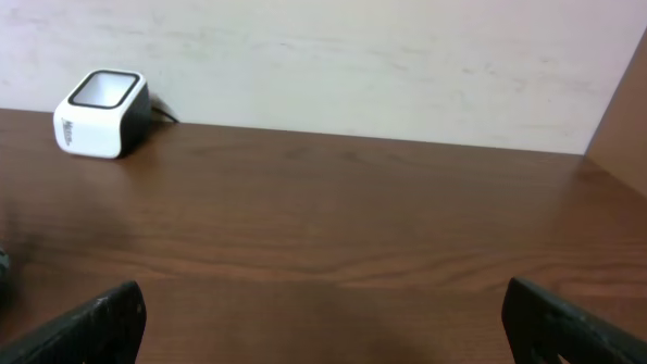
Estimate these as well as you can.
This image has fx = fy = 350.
<question>Determine the additional camera distance of the spot at pixel (437,255) over the spot at pixel (44,358). Report lengths in inches.</question>
<answer>11.7</answer>
<question>Determine the additional camera distance of the spot at pixel (496,196) over the spot at pixel (147,272). Report lengths in inches.</question>
<answer>6.8</answer>
<question>Determine the additional camera distance of the spot at pixel (258,164) over the spot at pixel (380,317). Report lengths in inches.</question>
<answer>7.9</answer>
